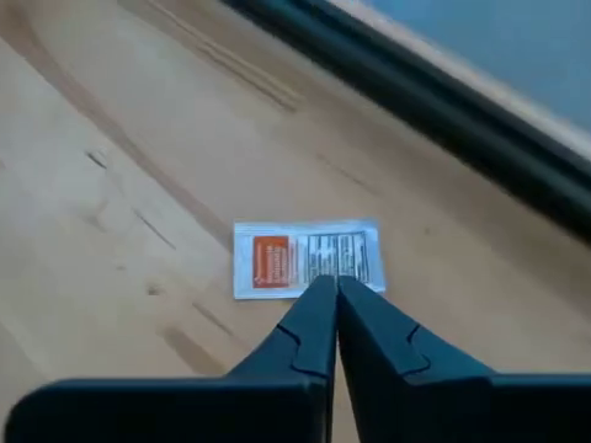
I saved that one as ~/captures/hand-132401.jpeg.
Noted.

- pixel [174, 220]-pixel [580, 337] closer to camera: pixel [580, 337]
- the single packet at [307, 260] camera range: 16.6 cm
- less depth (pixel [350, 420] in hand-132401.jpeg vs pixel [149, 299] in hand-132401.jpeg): pixel [350, 420] in hand-132401.jpeg
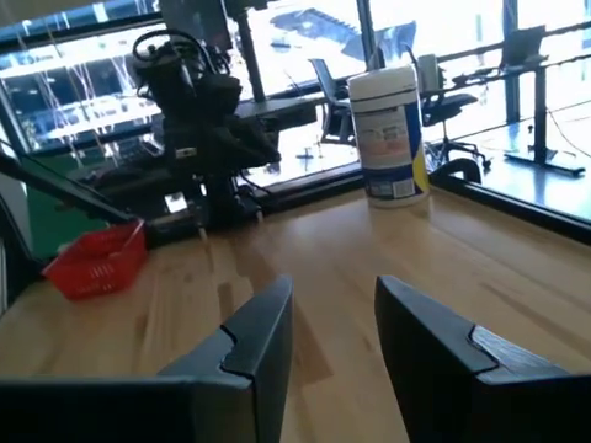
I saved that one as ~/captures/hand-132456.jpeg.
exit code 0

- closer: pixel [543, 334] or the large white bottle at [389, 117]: pixel [543, 334]
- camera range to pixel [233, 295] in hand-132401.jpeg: 16.4 cm
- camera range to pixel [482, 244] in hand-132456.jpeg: 49.0 cm
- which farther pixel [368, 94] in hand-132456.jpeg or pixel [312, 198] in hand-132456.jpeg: pixel [312, 198] in hand-132456.jpeg
